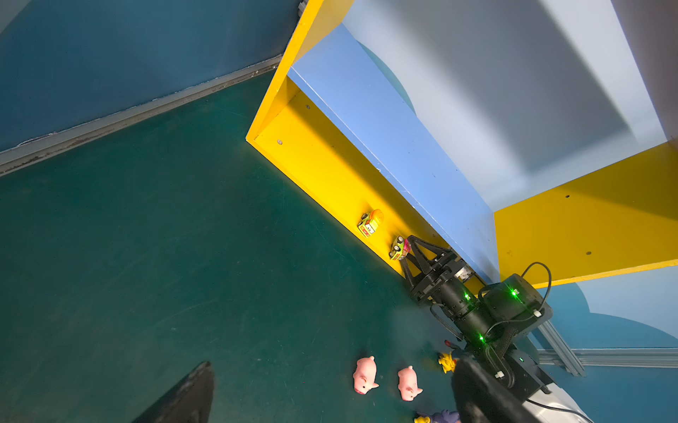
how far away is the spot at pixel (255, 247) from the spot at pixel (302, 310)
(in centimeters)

My estimate is 10.6cm.

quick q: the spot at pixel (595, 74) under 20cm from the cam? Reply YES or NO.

NO

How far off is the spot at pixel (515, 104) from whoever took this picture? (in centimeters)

About 47.0cm.

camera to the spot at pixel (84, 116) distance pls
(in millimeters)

The depth is 273mm.

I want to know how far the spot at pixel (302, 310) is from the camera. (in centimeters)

Looks like 34.2cm.

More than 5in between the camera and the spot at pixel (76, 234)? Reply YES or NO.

YES

